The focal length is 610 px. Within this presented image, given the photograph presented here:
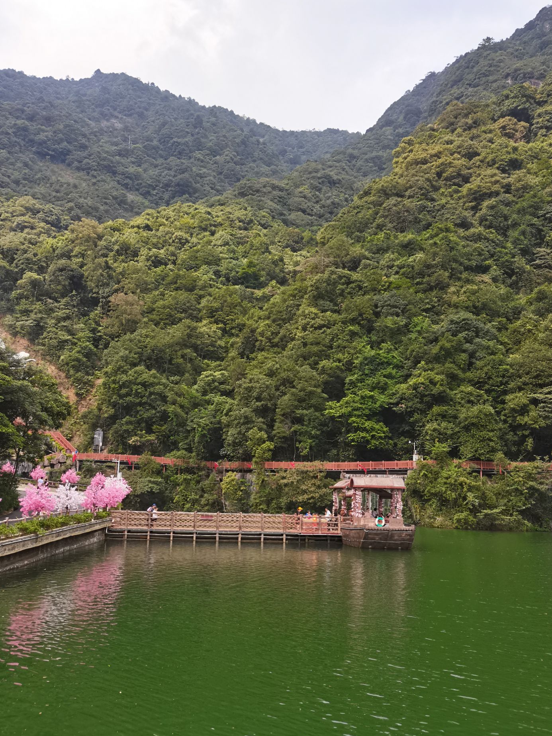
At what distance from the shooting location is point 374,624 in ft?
53.1

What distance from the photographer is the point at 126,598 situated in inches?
734

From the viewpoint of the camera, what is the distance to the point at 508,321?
54.7 metres

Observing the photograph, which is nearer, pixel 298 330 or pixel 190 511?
pixel 190 511

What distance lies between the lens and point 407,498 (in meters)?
44.6

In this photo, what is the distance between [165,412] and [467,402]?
83.2ft

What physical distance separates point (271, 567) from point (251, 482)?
2145 cm

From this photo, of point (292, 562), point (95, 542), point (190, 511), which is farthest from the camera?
point (190, 511)

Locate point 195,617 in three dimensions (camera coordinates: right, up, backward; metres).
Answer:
(-2.18, -6.74, -16.50)

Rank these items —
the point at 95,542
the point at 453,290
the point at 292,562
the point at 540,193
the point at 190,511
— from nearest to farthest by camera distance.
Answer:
1. the point at 292,562
2. the point at 95,542
3. the point at 190,511
4. the point at 453,290
5. the point at 540,193

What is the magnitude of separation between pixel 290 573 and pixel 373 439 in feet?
78.0

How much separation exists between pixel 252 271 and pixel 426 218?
21.9 meters

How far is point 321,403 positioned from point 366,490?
1386 centimetres

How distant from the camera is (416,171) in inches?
3105

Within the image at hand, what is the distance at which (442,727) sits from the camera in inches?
385

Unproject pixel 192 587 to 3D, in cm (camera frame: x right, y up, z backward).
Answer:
(-288, -754, -2096)

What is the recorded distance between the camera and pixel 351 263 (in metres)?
67.3

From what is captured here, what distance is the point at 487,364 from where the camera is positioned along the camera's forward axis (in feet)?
156

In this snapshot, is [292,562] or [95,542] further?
[95,542]

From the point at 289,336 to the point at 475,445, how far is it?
69.9ft

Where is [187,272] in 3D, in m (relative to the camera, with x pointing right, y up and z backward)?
(-10.86, 11.68, -73.94)

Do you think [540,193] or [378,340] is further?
[540,193]

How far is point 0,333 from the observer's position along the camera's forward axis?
2784 inches
